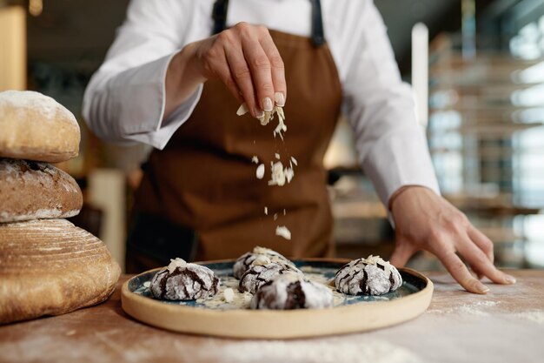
- estimated 3D distance, the wooden serving board seen at x=277, y=321 to the chocolate crinkle cookie seen at x=292, y=294 (centimetres): 3.3
- viewer distance to the wooden serving board seen at x=277, y=321 (centimetres): 64.6
- the wooden serving board seen at x=277, y=321 major axis length (centimetres): 25.3
- the chocolate crinkle cookie seen at x=292, y=294 span (centimetres): 6.6
